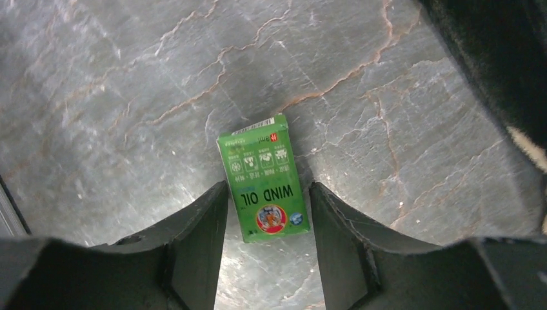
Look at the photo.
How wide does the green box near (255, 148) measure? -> 1.3in.
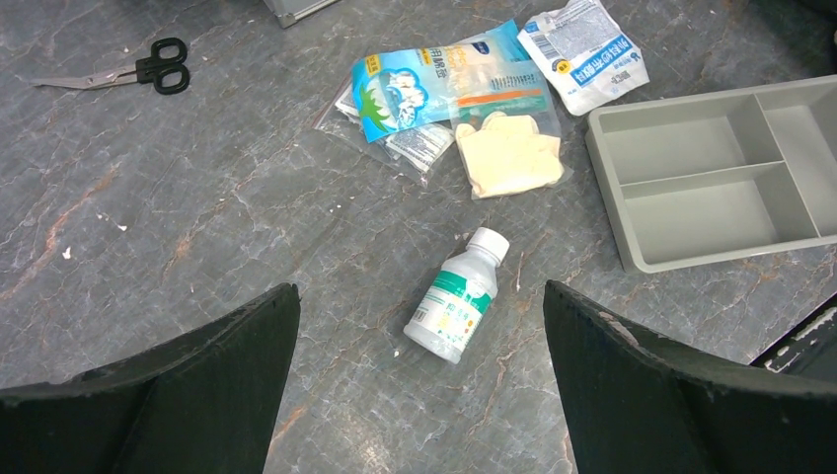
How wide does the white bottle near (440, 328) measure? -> 1.6in.
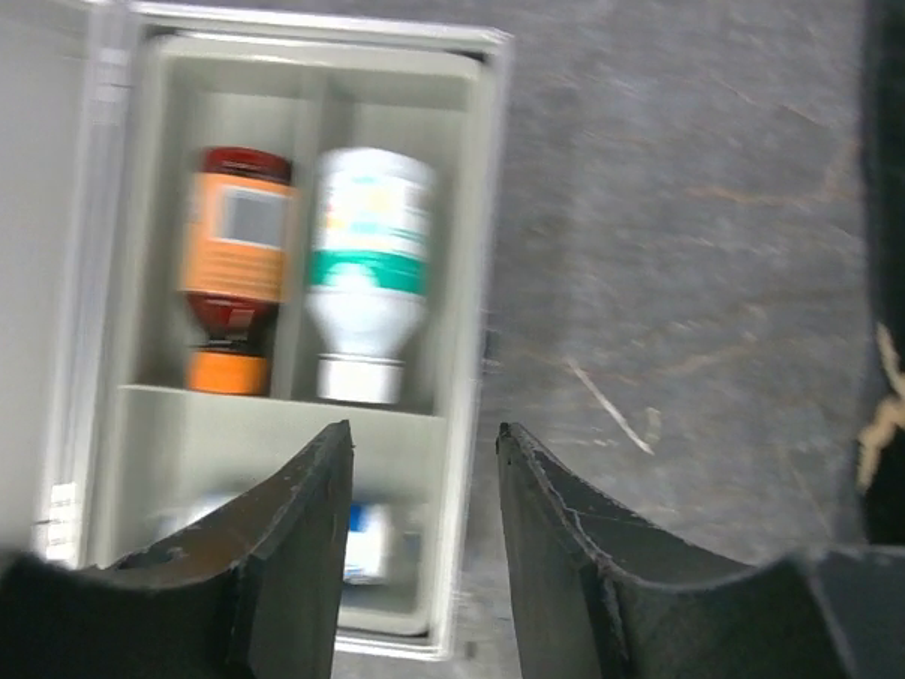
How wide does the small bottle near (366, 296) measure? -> 1.8in.
